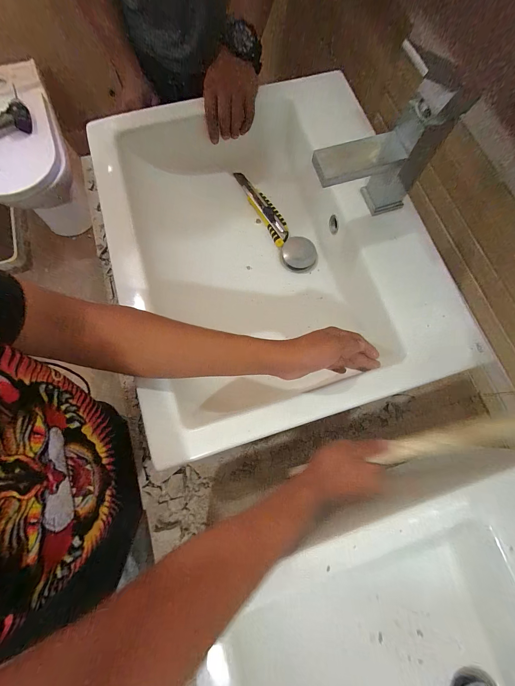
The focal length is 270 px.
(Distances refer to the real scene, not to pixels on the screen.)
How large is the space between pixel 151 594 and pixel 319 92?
0.683m

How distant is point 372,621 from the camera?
0.373 m

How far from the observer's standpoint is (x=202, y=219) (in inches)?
21.88

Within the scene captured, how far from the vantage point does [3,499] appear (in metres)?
0.197

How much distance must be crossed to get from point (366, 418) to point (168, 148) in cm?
61.3

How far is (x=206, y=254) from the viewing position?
49.4 centimetres

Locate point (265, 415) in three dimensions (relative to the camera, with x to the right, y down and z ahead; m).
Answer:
(0.010, 0.090, 0.328)

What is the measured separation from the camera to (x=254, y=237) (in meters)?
0.523

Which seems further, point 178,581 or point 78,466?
point 78,466

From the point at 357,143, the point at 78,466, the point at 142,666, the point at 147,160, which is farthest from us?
the point at 147,160

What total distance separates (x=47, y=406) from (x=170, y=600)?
214 millimetres

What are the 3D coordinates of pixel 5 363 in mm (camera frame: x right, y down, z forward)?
(-224, 18, 236)

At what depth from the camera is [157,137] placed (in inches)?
18.56

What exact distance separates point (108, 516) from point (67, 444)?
108mm

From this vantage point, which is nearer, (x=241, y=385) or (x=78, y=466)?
(x=78, y=466)

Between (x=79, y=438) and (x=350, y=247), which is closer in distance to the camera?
(x=79, y=438)

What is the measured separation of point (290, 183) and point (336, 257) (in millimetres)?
177

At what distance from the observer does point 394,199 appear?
398mm

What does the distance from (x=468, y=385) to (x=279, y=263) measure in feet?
1.419

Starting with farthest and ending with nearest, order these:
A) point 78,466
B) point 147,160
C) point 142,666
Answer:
point 147,160 → point 78,466 → point 142,666

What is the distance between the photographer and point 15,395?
23.6 centimetres

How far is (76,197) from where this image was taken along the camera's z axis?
136.8 centimetres

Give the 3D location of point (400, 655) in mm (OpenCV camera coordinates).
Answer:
(195, 427, 363)
